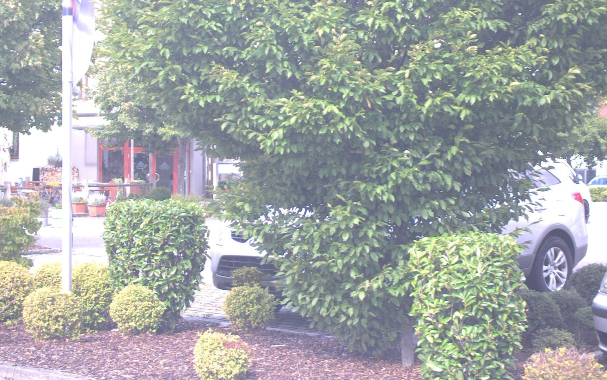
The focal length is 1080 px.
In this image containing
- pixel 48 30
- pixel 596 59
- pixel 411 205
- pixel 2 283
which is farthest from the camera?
pixel 48 30

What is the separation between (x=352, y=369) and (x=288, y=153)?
5.88 feet

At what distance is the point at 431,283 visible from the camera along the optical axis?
6.20 m

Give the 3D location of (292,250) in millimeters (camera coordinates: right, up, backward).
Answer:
(-58, -416, -7077)

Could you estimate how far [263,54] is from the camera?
638 cm

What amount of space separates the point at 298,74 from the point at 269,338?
3.33m

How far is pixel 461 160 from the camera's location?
254 inches

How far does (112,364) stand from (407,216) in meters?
2.73

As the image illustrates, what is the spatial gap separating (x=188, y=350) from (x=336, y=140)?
9.68ft

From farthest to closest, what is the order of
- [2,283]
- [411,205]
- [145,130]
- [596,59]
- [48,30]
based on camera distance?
[145,130] > [48,30] > [2,283] > [596,59] > [411,205]

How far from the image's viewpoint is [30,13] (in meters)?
17.2

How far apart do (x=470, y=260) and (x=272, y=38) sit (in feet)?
5.45

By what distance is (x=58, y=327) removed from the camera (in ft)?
29.1

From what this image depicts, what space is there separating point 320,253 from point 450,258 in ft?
3.12

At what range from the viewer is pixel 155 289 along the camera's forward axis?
31.1 feet

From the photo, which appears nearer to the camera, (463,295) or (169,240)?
(463,295)

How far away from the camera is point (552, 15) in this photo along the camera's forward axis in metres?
6.43

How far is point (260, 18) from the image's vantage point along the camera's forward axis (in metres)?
6.07

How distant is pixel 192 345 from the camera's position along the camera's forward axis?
8576 millimetres

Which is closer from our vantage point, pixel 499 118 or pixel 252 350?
pixel 499 118

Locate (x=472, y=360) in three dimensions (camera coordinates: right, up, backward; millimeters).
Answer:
(971, -980, -6145)

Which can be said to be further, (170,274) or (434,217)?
(170,274)

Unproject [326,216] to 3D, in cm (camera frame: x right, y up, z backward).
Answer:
(17, -21, -742)
